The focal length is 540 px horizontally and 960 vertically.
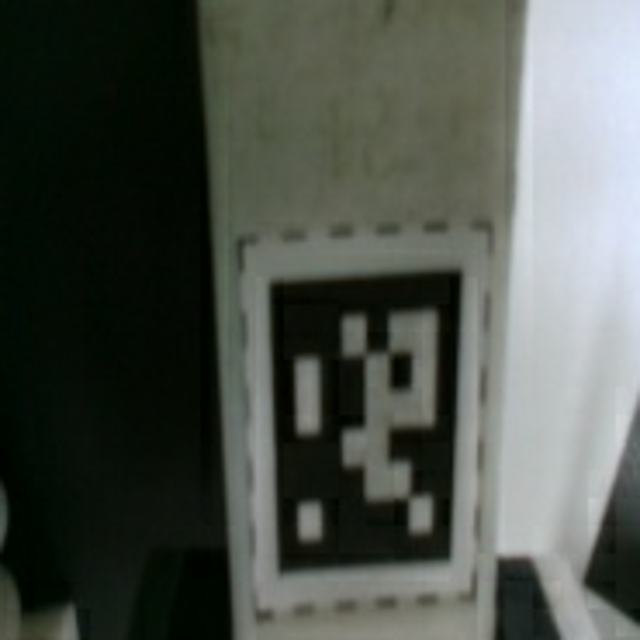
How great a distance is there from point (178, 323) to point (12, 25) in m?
0.036

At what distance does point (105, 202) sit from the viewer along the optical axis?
0.089 meters

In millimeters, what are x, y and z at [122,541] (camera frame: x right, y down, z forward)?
(-34, 22, 96)

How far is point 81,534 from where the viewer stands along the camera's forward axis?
0.313ft

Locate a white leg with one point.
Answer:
(358, 160)

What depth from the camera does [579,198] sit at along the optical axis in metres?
0.094

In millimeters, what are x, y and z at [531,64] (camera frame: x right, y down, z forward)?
(35, -24, 91)

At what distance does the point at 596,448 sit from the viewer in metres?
0.100

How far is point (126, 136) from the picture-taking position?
88 millimetres

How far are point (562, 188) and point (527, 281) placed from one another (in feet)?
0.035

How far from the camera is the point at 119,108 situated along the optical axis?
8.7cm

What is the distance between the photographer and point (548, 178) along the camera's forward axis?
0.094m

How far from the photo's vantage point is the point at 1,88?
0.282 ft
